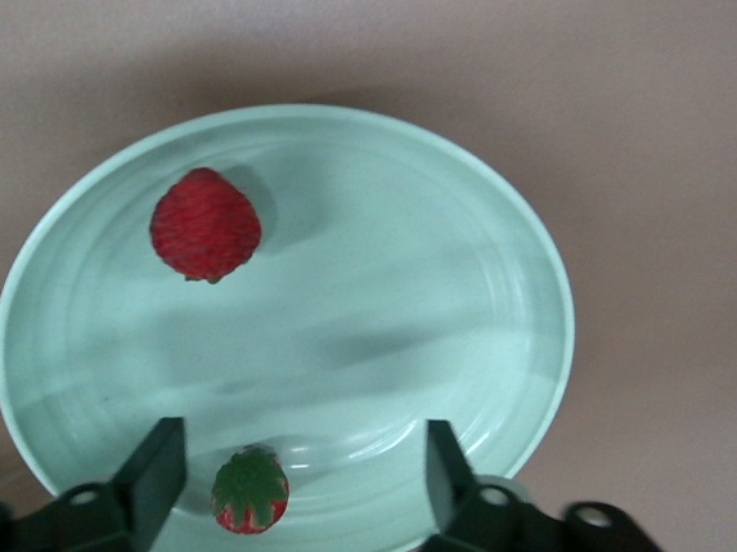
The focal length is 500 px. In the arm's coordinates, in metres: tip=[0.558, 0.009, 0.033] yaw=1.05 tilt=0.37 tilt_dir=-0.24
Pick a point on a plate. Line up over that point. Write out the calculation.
Plate: at (462, 283)
Spot straight below the gripper: (300, 369)
Error right in the image ≈ 0.062 m
Error up in the image ≈ 0.034 m
Image right, in the arm's axes = (cos(yaw), sin(yaw)) = (cos(1.05), sin(1.05)) = (0.498, 0.867)
Image up, in the arm's axes = (-sin(yaw), cos(yaw)) = (-0.867, 0.498)
Move = error right × image right + error up × image up = 0.062 × (0.498, 0.867) + 0.034 × (-0.867, 0.498) = (0.001, 0.071) m
Goal = tip + move = (0.558, 0.009) + (0.001, 0.071) = (0.559, 0.080) m
Distance to move = √(0.001² + 0.071²) = 0.071 m
Lined up before the move (within 0.02 m)? 0.071 ≥ 0.02, so no
